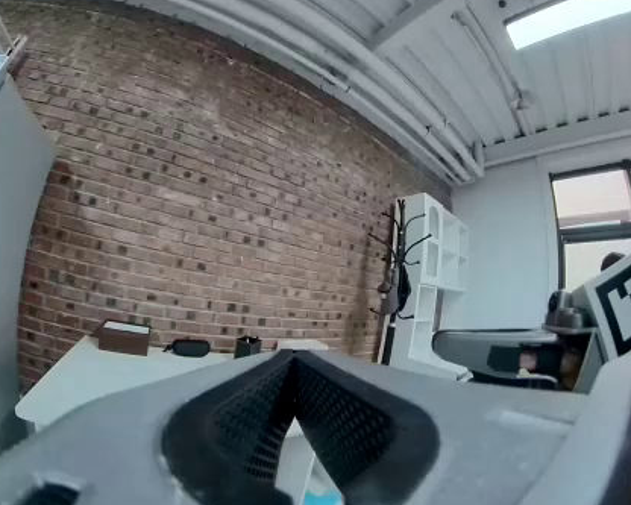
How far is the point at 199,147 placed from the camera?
0.982 m

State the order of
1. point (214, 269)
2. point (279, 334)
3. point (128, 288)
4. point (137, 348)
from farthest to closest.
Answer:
point (279, 334)
point (214, 269)
point (128, 288)
point (137, 348)

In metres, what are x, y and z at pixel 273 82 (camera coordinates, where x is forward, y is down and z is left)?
(1.240, -1.094, 0.251)

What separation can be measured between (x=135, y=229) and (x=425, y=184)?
8.426 ft

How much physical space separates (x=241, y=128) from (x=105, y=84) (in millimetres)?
754

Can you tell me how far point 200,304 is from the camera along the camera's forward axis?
99.1cm

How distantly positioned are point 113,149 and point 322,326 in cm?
148.8

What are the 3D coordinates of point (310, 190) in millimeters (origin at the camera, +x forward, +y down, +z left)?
(1387, -386, 30)

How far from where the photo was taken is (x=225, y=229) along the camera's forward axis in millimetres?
1068

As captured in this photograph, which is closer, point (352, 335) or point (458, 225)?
point (352, 335)

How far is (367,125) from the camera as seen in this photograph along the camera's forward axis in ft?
5.836

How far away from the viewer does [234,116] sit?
3.576ft

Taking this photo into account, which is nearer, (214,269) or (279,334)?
(214,269)

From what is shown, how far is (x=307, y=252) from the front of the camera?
4.477 ft

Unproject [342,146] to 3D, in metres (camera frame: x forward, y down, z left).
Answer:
(1.571, -0.771, -0.202)

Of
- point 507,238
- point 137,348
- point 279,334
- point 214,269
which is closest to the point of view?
point 137,348

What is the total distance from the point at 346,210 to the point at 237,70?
114.6cm

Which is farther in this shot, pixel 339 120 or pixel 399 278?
pixel 339 120

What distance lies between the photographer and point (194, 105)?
955 millimetres

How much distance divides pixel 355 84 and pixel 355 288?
5.023 feet

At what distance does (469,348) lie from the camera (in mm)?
163

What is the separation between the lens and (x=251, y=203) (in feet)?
3.785

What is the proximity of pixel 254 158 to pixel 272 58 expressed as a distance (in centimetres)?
80.2
